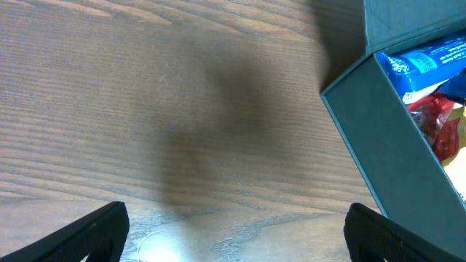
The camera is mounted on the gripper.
the dark blue packet located at (416, 68) forward offset from the gripper tips along the tool axis (centimetres):
12.0
the dark blue packet located at (416, 68) side relative to gripper (left/right):
right
vertical TCP jog to the dark blue packet located at (416, 68) in wrist frame (centimetres; use signs: + is up):
3.5
